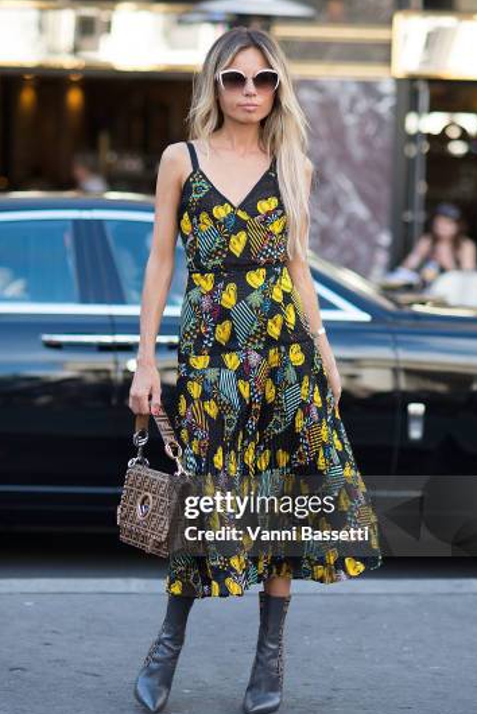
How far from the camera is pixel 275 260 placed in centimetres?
445

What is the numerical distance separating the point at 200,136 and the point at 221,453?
89 centimetres

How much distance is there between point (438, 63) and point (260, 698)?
327 inches

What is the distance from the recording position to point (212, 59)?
4.47 meters

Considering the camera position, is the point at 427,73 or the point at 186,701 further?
the point at 427,73

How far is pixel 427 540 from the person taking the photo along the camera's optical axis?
7.08 meters

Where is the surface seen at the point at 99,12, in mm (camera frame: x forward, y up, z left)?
(11953, 2558, 1036)

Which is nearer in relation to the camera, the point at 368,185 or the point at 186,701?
the point at 186,701

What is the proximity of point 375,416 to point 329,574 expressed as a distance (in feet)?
6.82

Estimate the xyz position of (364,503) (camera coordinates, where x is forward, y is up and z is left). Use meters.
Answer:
(4.57, -0.42, -0.36)

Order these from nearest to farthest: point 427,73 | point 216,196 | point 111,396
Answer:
point 216,196 < point 111,396 < point 427,73

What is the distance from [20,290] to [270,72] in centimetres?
253

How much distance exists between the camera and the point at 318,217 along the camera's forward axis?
12.0 meters

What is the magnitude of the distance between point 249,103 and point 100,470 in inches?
96.0

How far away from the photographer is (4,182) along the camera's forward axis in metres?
13.9

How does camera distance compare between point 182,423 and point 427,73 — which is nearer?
point 182,423

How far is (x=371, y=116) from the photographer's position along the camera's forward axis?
39.3 ft

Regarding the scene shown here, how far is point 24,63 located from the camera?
12008 millimetres

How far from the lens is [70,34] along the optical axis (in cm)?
1196

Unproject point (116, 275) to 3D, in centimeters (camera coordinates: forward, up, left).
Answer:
(671, 34, 51)

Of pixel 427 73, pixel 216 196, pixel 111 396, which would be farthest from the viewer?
pixel 427 73

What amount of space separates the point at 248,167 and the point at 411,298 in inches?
129

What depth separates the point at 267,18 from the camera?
1061cm
